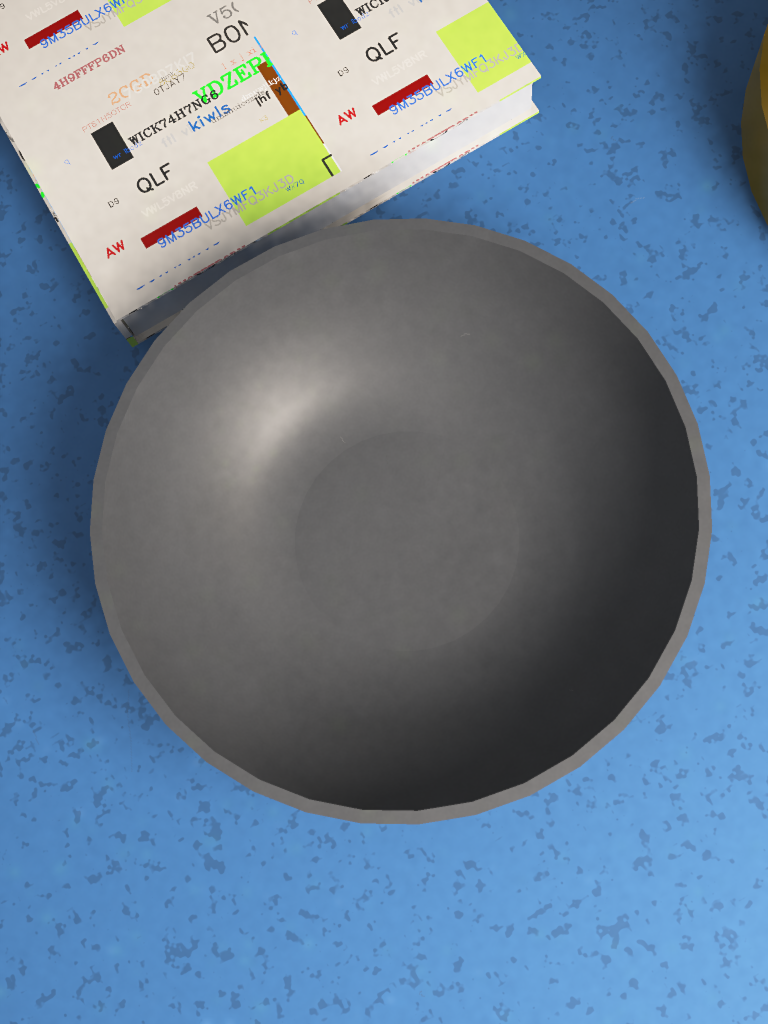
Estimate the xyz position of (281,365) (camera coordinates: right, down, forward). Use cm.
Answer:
(-2.8, -3.9, 34.5)

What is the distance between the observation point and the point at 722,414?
34.9 cm

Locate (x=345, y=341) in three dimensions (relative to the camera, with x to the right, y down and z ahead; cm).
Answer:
(-1.0, -4.6, 34.7)

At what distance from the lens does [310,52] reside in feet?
1.195

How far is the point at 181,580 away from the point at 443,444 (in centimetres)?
8.0

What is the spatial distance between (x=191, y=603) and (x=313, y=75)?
0.503ft

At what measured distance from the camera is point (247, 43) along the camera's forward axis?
1.204 ft

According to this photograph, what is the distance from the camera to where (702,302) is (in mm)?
357

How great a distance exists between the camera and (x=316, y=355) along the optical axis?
0.347 meters

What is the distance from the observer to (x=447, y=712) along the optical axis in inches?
12.86

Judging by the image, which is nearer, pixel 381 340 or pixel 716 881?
pixel 716 881

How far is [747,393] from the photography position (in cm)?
34.9

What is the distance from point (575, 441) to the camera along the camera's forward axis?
33.8 centimetres

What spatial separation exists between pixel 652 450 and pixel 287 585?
0.335 feet

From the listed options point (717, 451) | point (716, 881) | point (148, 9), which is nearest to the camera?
point (716, 881)

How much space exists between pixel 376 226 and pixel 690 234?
0.096 m

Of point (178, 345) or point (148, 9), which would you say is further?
point (148, 9)

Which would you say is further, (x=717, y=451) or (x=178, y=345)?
(x=717, y=451)

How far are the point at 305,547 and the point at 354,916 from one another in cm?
9.6

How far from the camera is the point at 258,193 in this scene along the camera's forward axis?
0.355 m

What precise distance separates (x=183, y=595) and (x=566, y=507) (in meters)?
0.103

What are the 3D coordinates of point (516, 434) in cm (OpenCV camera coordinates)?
(3.6, -2.1, 34.7)

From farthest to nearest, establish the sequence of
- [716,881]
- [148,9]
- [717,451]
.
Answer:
[148,9] > [717,451] > [716,881]
